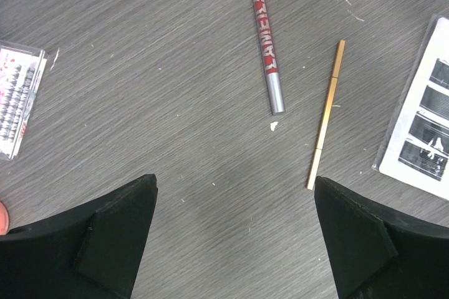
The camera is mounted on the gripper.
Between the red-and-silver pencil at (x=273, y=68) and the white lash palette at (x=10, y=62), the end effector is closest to the red-and-silver pencil.
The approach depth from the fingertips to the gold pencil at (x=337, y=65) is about 155 millimeters.
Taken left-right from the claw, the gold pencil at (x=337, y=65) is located 100 millimeters right.
